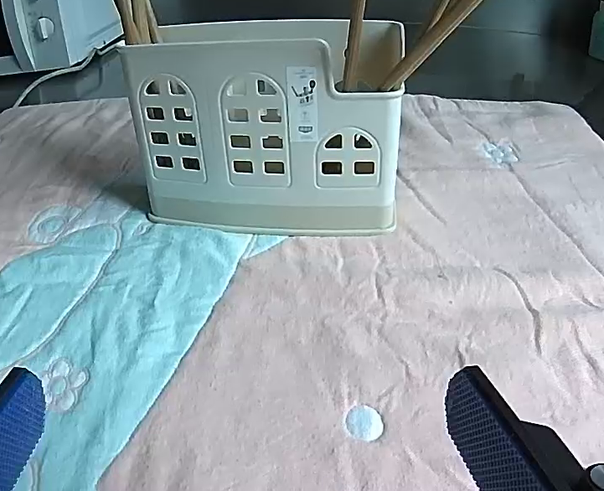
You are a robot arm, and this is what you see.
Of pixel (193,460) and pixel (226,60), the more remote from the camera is pixel (226,60).
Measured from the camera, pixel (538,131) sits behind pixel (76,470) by 30.4 cm.
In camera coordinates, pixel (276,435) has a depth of 24.6 cm.
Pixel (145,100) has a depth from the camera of 34.2 cm.
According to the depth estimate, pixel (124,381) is 27.1 cm from the camera.
